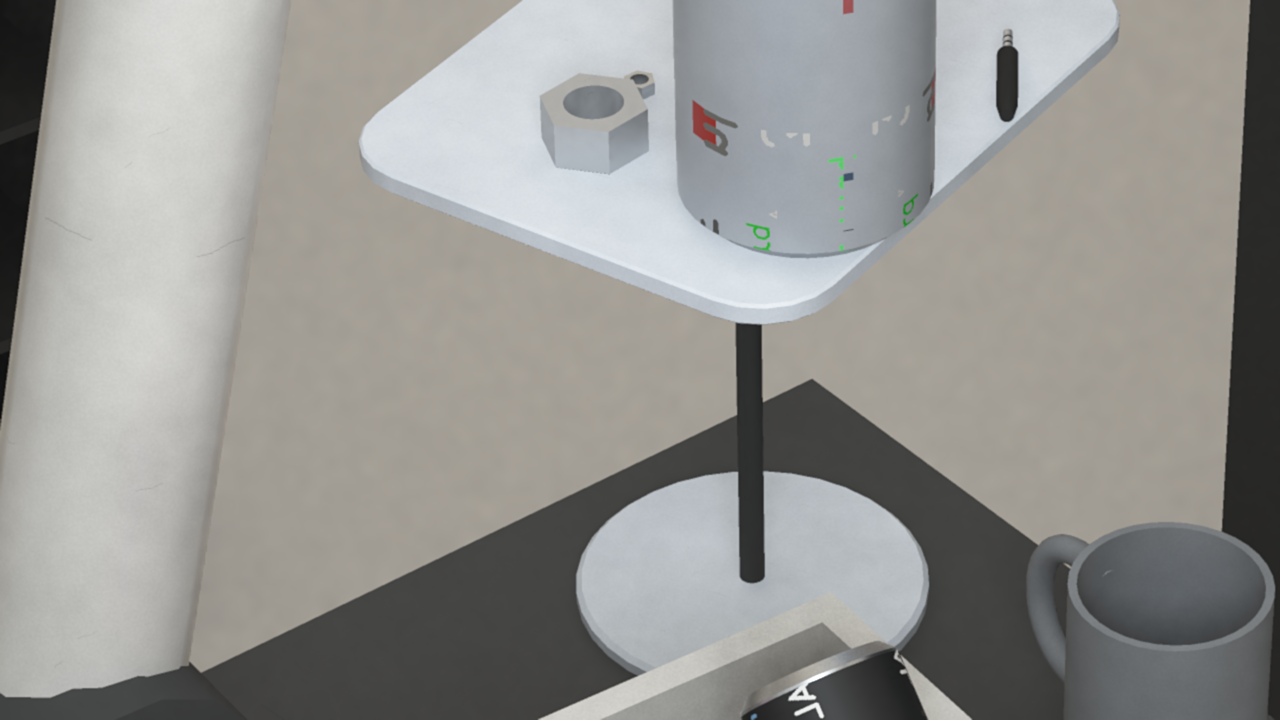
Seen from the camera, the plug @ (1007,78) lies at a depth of 1.73 metres.
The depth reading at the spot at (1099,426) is 3.34 metres.
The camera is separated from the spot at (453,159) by 1.71 metres.
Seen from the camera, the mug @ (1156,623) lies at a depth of 1.79 metres.
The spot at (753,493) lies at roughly 1.85 metres from the camera.
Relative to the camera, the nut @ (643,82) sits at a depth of 1.75 metres.
